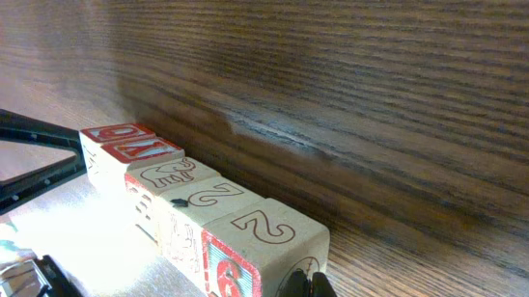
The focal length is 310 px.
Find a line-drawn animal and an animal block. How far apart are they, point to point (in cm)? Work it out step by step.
Line-drawn animal: at (170, 174), depth ≈ 13.4 cm
Animal block: at (213, 197), depth ≈ 11.9 cm
Gap in the image plane ≈ 2.5 cm
Depth gap = 13.4 − 11.9 = 1.5 cm
Total distance = √(gap in the image plane² + depth gap²) = √(2.5² + 1.5²) = 2.9 cm
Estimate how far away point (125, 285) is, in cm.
29.5
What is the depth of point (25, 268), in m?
1.91
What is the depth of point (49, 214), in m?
0.43
